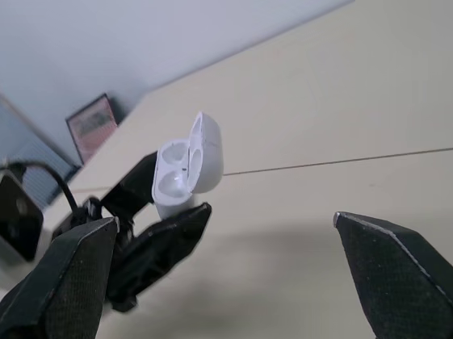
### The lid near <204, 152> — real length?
~41 mm

